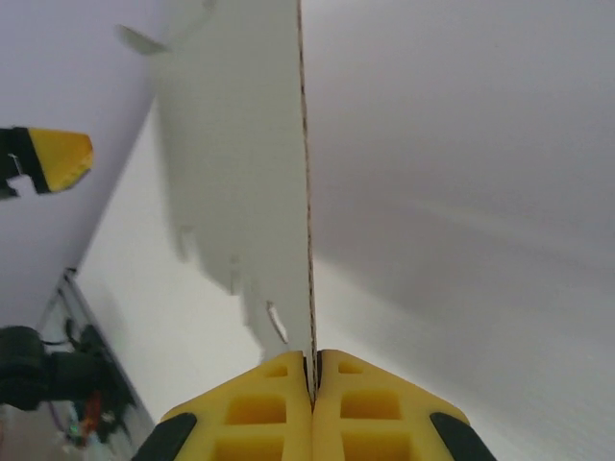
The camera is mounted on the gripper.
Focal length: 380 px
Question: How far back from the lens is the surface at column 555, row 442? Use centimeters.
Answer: The depth is 19.4 centimeters.

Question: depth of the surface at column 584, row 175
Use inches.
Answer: The camera is 8.7 inches from the surface at column 584, row 175.

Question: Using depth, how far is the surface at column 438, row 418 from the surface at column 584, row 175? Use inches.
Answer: ~8.8 inches

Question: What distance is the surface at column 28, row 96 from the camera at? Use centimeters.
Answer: 61.2 centimeters, roughly.

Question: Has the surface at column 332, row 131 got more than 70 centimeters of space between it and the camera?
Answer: No.

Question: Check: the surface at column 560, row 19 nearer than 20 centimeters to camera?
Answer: No.

